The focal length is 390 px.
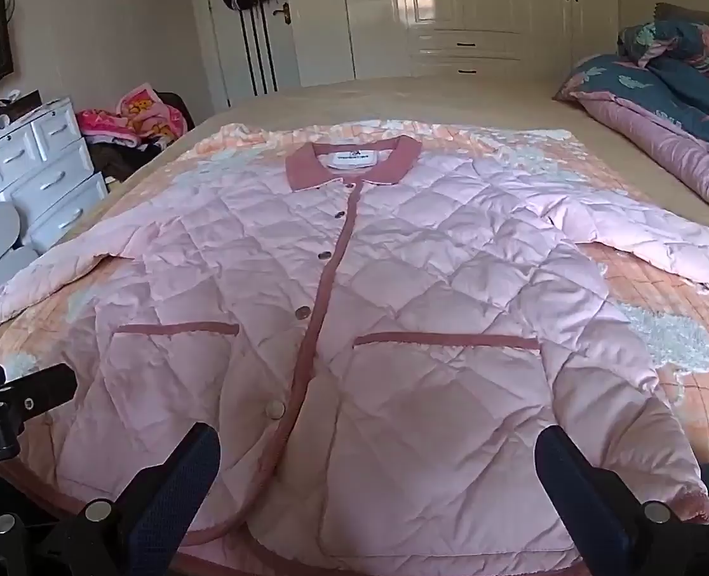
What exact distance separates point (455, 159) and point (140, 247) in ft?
1.671

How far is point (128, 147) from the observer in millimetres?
1631

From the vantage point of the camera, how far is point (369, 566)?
7.04 inches

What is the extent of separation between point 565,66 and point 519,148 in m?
2.377

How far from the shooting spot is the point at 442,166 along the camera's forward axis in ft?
1.938

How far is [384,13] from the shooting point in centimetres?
224.6

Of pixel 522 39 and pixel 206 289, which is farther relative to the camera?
pixel 522 39

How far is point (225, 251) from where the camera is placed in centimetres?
45.6

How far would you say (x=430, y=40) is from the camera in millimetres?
2336

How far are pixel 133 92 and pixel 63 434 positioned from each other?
2.608 m

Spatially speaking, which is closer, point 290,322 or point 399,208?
point 290,322

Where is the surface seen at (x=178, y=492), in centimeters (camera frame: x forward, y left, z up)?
(7.9, 4.4, -4.9)

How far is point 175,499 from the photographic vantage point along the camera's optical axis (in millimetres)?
77

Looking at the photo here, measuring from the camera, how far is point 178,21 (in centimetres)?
249.1

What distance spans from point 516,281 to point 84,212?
1812mm

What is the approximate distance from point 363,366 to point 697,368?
0.298 m

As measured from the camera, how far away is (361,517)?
0.196 m

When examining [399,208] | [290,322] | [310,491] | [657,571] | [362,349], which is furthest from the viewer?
[399,208]

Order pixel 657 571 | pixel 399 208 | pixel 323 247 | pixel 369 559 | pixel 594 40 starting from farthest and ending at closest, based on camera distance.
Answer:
1. pixel 594 40
2. pixel 399 208
3. pixel 323 247
4. pixel 369 559
5. pixel 657 571

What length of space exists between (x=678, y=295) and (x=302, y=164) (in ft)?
1.932

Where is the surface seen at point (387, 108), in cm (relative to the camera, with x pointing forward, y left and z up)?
(111.9, -9.4, 55.7)

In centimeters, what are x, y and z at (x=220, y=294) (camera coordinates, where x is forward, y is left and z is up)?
(37.7, 13.5, -0.5)

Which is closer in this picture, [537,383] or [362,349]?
[537,383]
